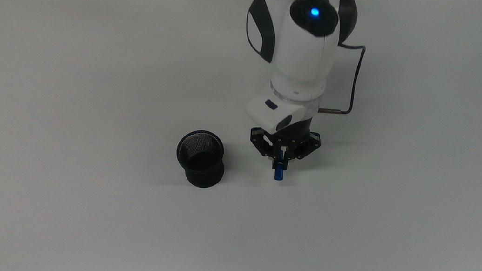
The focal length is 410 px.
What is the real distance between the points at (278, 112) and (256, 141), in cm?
13.7
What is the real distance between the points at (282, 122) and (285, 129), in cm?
6.5
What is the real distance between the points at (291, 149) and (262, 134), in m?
0.062
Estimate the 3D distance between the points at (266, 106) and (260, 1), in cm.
16.0
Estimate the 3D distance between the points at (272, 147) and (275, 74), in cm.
20.0
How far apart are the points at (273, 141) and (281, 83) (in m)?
0.161
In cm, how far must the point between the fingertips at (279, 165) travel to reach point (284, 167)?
1.9
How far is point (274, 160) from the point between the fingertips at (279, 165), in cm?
3.2
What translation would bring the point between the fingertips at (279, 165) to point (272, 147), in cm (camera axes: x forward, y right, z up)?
-3.8, -1.5, 3.6
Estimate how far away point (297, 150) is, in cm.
80.0
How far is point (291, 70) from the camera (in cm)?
59.1
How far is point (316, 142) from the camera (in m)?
0.764
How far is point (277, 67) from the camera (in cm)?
61.8
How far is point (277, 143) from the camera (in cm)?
75.2
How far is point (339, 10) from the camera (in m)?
0.648
